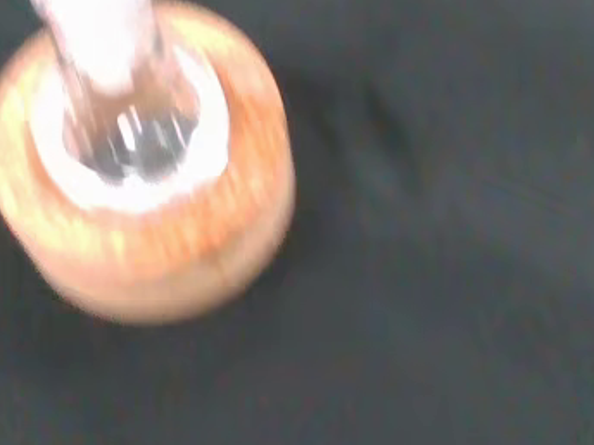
Checking: how far is the spot at pixel (575, 378) from the black cloth at (527, 304) (cm)? Number only. -> 2.4
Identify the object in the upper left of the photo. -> A wooden-looking piece with a shiny centre
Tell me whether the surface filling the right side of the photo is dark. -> Yes, the surface on the right side is dark.
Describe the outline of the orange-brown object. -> Round, like a short cylinder
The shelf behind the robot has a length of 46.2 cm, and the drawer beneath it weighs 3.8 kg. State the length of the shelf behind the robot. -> The shelf behind the robot is 46.2 cm long.
